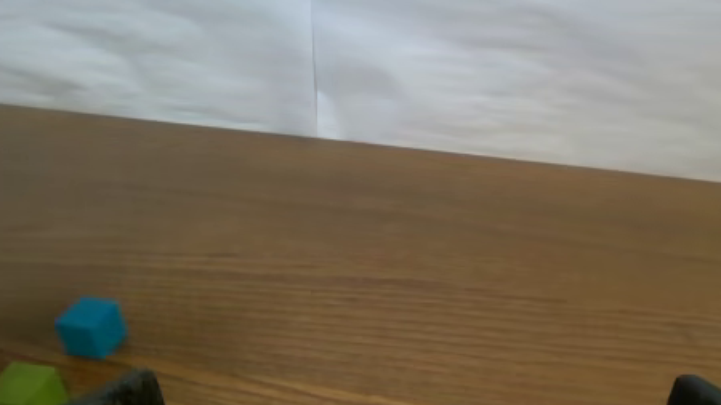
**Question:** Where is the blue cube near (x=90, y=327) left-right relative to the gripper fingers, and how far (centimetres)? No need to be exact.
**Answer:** 20 to the left

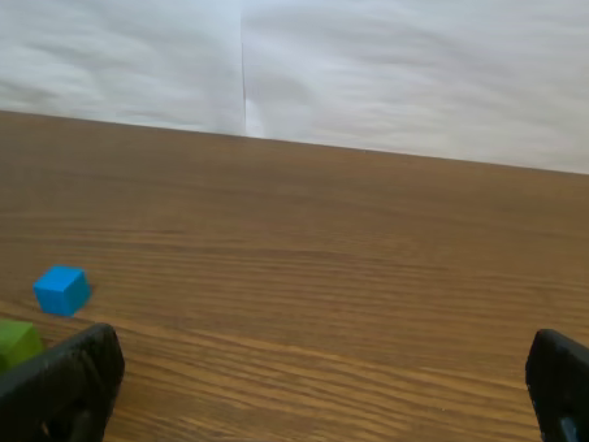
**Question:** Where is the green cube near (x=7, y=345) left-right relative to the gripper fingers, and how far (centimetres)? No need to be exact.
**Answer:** 20 to the left

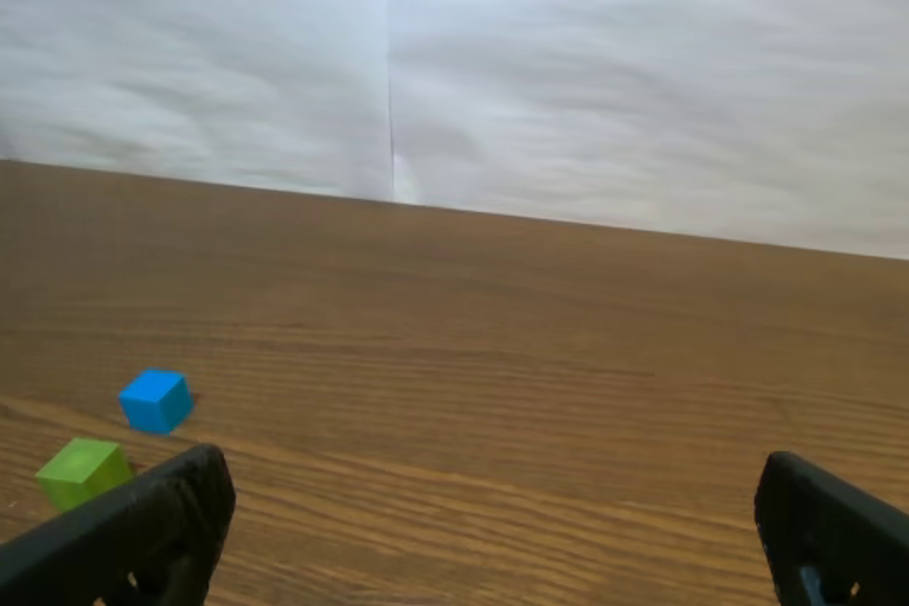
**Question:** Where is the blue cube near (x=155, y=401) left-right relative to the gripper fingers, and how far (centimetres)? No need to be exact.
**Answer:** 20 to the left

